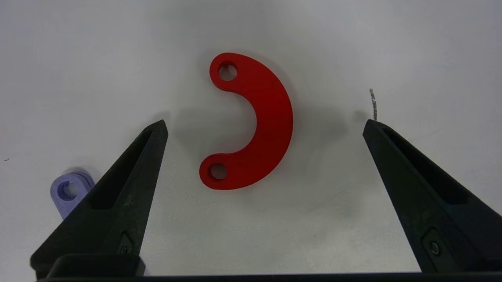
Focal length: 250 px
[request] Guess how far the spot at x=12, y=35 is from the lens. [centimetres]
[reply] 13.4 cm
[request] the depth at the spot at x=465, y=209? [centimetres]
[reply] 7.1 cm
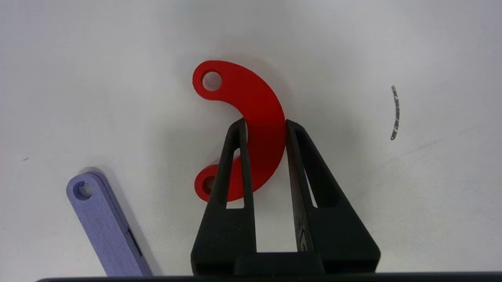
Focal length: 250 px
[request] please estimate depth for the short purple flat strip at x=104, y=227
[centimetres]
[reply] 13.0 cm
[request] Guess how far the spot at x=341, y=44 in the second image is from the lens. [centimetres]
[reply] 12.7 cm
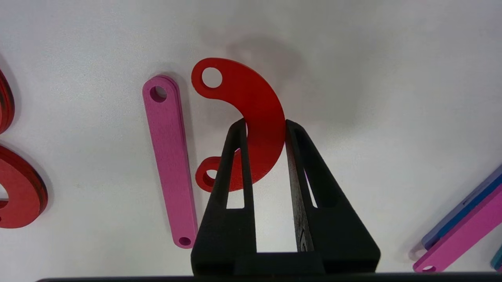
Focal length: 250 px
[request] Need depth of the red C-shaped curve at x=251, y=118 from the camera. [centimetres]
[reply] 12.2 cm
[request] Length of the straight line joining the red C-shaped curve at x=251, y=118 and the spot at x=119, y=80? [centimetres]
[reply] 7.7 cm
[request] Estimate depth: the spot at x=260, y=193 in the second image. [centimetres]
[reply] 13.1 cm
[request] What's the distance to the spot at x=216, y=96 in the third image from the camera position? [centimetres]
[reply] 12.3 cm
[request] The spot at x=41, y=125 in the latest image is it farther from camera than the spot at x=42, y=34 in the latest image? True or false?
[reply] true
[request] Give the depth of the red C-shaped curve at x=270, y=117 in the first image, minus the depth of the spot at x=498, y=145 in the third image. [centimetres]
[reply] -2.1 cm
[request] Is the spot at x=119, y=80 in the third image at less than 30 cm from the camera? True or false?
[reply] true
